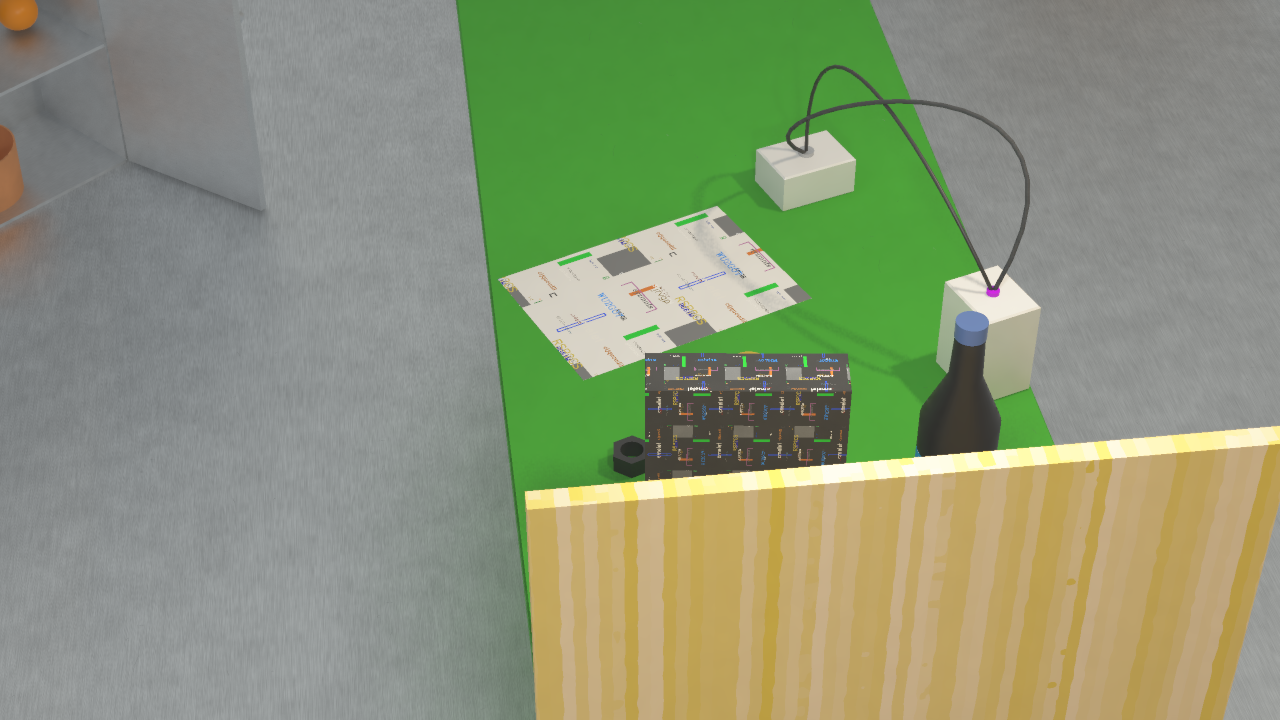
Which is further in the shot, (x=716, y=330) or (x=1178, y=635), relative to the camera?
(x=716, y=330)

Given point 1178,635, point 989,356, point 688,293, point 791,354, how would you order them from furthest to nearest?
point 688,293, point 989,356, point 791,354, point 1178,635

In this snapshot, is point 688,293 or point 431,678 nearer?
point 688,293

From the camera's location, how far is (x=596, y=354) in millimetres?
2347

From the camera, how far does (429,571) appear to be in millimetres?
2987

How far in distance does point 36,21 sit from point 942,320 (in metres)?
2.034

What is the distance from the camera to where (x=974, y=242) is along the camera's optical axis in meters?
3.590

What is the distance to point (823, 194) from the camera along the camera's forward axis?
2568mm

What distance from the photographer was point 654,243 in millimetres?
2507

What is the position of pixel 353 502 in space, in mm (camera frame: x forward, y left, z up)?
(3097, 419, -209)

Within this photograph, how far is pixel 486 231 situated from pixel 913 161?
21.44 inches

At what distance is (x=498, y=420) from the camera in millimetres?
3238

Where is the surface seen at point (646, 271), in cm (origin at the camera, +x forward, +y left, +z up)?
(246.5, -0.8, 10.3)

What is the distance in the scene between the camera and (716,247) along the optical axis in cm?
250.1

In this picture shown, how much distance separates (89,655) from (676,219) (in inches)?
40.32

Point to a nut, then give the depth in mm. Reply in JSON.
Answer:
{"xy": [627, 462], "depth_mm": 2180}

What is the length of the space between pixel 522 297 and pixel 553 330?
71 millimetres

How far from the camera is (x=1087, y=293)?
348.0 centimetres
